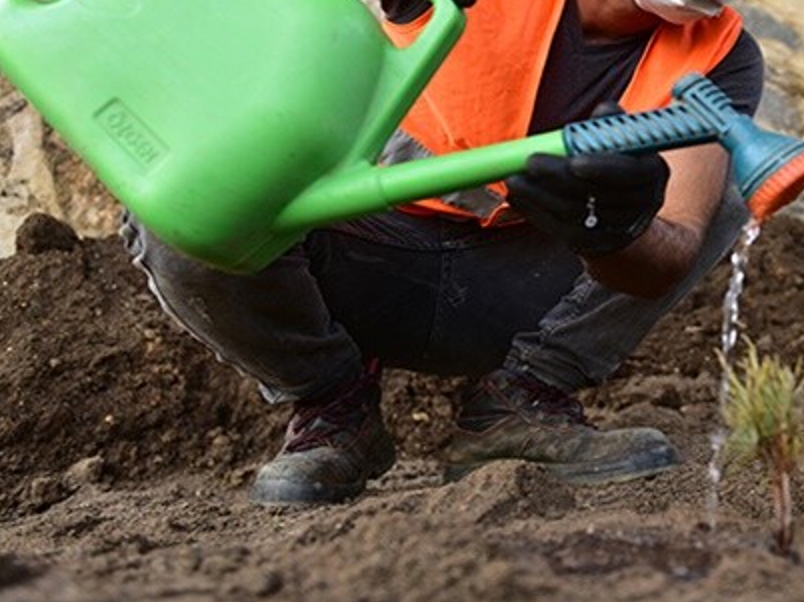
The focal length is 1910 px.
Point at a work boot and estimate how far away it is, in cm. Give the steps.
Location: (547, 435)
Opposite edges: (459, 417), (679, 461)
Size in the image = √((679 - 459)² + (461 - 417)²) = 224 px
True size ≈ 25.5 cm
Depth = focal length × true size / size in the image = 1910 × 25.5 / 224 = 217.4 cm
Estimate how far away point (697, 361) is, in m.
2.774
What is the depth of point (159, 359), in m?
2.435
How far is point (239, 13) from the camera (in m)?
1.678
